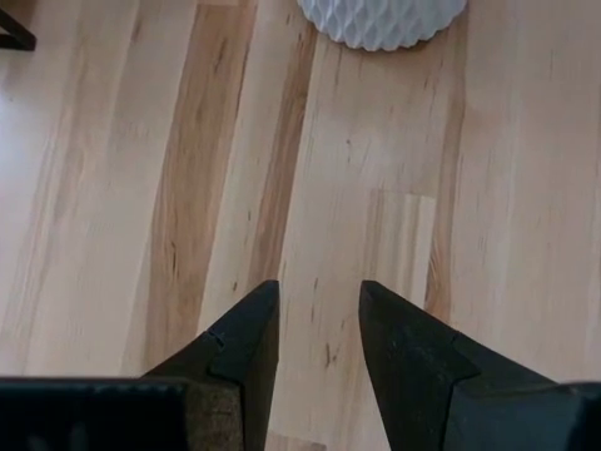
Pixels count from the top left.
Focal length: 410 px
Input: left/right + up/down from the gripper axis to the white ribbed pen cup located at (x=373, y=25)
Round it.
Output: Right 0.04 m / up 0.09 m
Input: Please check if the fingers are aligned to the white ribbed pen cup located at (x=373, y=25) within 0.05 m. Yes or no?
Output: No
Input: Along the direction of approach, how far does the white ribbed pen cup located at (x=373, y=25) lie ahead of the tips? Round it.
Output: About 0.16 m
